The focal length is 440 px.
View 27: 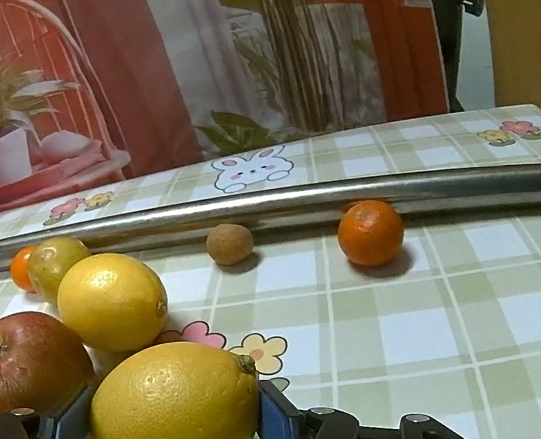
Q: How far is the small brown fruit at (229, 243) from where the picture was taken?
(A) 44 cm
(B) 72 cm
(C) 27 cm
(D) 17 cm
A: (C) 27 cm
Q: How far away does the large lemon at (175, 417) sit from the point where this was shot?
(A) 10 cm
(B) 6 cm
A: (A) 10 cm
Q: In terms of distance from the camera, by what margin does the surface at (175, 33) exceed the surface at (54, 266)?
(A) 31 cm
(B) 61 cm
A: (A) 31 cm
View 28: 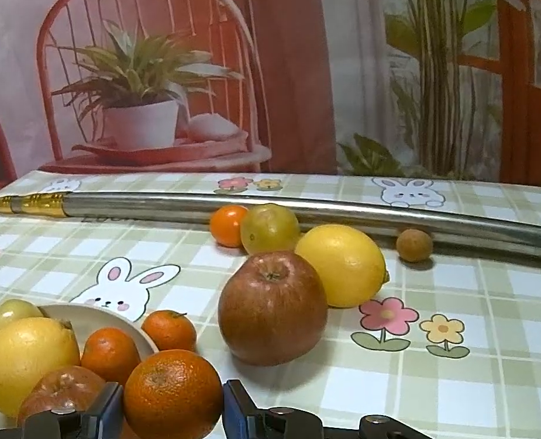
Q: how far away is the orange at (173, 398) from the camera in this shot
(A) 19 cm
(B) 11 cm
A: (B) 11 cm
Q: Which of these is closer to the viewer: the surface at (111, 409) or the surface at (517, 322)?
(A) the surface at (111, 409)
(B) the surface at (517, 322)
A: (A) the surface at (111, 409)
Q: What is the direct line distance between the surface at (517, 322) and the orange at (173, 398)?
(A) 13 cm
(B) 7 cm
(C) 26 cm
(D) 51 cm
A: (C) 26 cm
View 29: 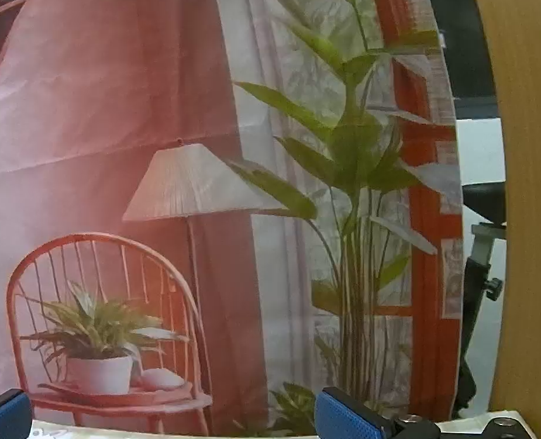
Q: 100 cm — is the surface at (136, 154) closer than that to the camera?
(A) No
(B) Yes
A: (B) Yes
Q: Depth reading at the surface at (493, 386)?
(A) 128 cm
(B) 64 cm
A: (B) 64 cm
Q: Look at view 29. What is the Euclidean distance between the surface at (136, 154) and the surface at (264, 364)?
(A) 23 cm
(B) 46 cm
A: (B) 46 cm
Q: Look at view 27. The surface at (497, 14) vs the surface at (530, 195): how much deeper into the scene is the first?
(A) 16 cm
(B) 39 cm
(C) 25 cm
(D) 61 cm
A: (A) 16 cm
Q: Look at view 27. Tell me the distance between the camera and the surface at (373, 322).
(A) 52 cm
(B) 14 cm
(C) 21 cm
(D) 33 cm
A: (C) 21 cm
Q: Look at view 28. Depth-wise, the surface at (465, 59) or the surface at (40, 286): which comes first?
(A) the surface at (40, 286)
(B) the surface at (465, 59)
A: (A) the surface at (40, 286)
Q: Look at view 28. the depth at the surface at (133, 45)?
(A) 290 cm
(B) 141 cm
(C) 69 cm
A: (C) 69 cm
